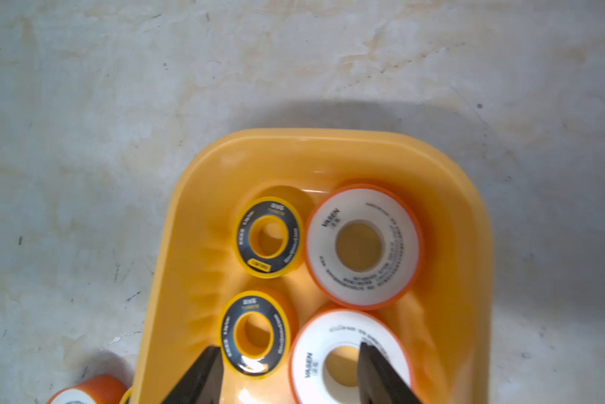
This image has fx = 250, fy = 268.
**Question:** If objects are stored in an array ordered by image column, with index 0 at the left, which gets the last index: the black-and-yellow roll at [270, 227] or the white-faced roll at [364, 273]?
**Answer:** The white-faced roll.

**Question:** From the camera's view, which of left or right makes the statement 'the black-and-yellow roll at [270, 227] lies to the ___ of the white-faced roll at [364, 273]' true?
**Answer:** Left.

